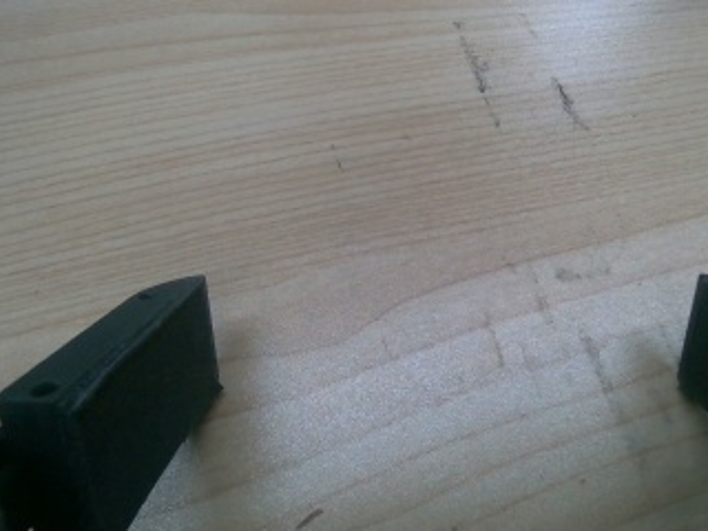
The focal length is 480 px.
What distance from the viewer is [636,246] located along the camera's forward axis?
4.13 inches

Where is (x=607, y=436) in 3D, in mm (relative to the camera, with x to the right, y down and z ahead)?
(49, 33, 88)

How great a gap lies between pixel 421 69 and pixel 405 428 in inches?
3.83

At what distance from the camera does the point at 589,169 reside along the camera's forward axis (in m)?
0.115

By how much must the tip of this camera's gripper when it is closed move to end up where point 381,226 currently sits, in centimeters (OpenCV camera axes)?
(-1.3, -1.6, 0.1)

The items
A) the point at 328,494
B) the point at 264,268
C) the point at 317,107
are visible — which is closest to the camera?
the point at 328,494

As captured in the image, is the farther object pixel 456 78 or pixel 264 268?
pixel 456 78

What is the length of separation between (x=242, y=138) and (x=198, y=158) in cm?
1.2

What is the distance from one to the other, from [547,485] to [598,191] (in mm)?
69

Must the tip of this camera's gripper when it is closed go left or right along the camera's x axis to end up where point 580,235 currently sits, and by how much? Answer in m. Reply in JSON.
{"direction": "right", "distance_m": 0.033}

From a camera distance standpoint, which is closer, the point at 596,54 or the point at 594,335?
the point at 594,335

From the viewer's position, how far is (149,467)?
7.1 centimetres

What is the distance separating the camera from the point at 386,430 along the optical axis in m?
0.093

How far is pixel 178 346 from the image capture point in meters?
0.076

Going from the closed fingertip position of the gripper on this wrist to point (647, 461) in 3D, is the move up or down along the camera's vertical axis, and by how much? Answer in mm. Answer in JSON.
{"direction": "down", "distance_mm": 30}

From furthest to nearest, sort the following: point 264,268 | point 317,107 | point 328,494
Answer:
point 317,107, point 264,268, point 328,494

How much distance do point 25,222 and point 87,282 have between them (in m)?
0.025

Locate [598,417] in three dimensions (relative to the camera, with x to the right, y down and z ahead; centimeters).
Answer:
(4.8, 3.0, 9.0)

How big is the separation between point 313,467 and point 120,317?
0.044m

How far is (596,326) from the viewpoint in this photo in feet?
0.321

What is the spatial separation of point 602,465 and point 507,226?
0.177ft

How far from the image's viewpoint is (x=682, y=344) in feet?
0.309

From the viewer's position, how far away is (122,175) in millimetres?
127

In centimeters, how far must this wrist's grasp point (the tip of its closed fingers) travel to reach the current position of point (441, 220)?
1.8

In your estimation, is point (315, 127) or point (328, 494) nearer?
point (328, 494)

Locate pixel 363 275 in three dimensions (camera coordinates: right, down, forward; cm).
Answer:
(0.3, 0.2, 10.8)

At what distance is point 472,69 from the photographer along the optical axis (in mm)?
133
